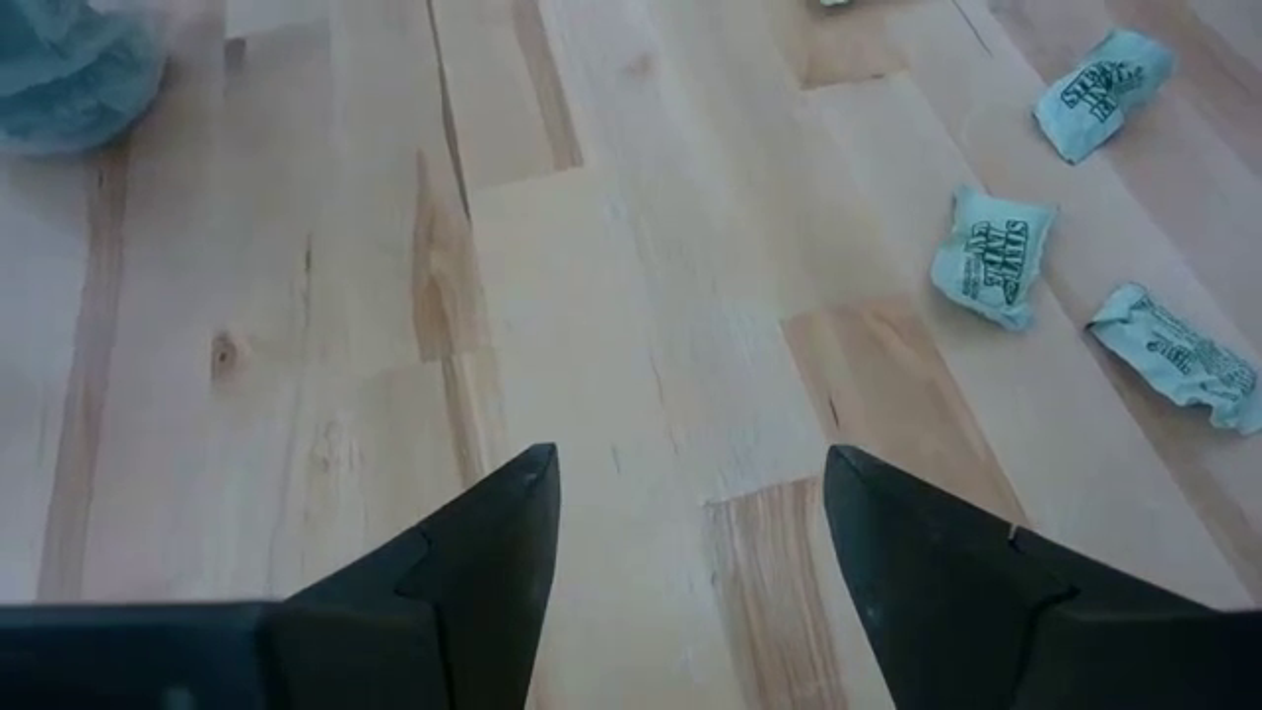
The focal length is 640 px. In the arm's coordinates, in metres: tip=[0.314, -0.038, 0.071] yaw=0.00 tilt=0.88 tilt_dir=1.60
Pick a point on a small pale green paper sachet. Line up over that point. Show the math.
Small pale green paper sachet: at (1193, 371)
Where the gripper would land: (687, 564)
Gap right in the image ~ 0.145 m
Gap up in the image ~ 0.049 m
Image right, in the arm's axes = (cos(yaw), sin(yaw)) = (cos(0.00), sin(0.00)) = (1.000, 0.000)
Image up, in the arm's axes = (-sin(yaw), cos(yaw)) = (0.000, 1.000)
Move = gap right * image right + gap up * image up = 0.145 * (1.000, 0.000) + 0.049 * (0.000, 1.000) = (0.145, 0.049) m
Goal = tip + move = (0.314, -0.038) + (0.145, 0.049) = (0.459, 0.011) m
Distance to move = sqrt(0.145**2 + 0.049**2) = 0.153 m
Lined up to begin with (within 0.02 m)? 0.153 >= 0.02, so no
